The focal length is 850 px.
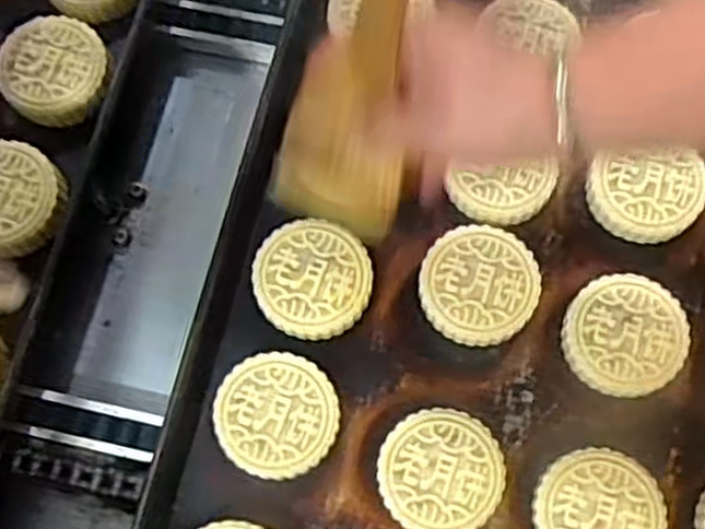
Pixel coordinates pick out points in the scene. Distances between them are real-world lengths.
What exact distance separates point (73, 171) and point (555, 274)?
1.066 feet

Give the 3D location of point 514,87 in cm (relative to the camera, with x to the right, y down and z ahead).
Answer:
(7.8, -8.6, 40.8)

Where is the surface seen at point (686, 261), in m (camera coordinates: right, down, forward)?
(0.212, -0.002, 0.529)

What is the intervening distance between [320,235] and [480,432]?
151 millimetres

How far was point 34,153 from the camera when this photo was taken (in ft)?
1.788

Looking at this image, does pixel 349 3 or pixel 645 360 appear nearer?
pixel 645 360

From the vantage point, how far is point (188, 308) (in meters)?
0.562

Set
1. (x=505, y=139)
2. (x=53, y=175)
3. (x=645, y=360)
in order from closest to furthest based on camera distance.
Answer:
(x=505, y=139)
(x=645, y=360)
(x=53, y=175)

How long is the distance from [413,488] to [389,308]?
0.112 meters

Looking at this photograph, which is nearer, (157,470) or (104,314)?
(157,470)

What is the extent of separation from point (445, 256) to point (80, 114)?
0.851ft

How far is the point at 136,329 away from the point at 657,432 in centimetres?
33.5

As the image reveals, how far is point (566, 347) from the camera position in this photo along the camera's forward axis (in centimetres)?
50.6

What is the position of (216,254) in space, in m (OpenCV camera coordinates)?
(-0.086, -0.007, 0.542)

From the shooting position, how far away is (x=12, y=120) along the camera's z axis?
577 millimetres

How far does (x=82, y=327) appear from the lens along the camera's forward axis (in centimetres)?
56.3

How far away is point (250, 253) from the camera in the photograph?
53.9 centimetres

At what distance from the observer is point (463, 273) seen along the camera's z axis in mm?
511

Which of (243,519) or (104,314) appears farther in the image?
(104,314)

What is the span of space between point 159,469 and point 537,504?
8.65 inches

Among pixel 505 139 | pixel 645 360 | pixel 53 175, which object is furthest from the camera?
pixel 53 175

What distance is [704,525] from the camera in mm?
468

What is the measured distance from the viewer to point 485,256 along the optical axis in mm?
512
